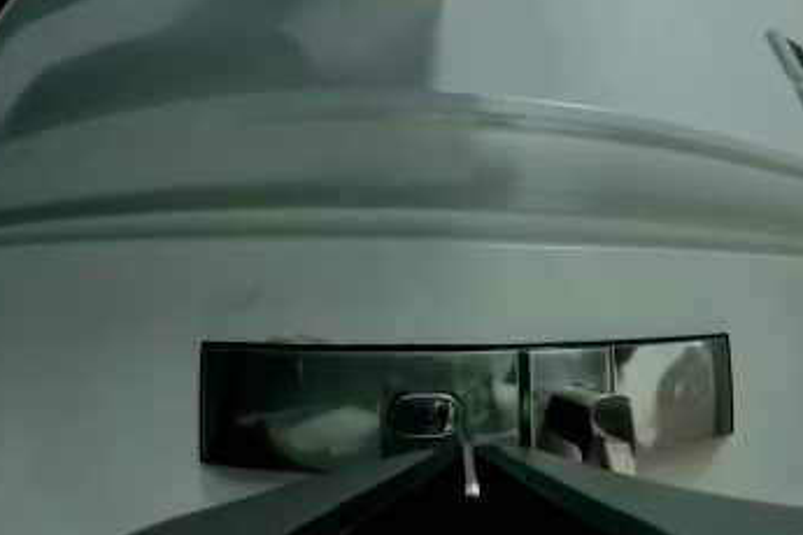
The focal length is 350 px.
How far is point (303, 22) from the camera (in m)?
0.261
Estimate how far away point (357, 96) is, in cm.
22.5
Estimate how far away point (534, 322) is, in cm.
18.9
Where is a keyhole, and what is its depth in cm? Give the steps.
Position in the image: (427, 419)
Edges: (387, 416), (462, 416)
Size in the image = 462 - 387 = 75 px
Actual size ≈ 3.6 cm
Depth = focal length · actual size / size in the image = 350 · 3.6 / 75 = 16.8 cm
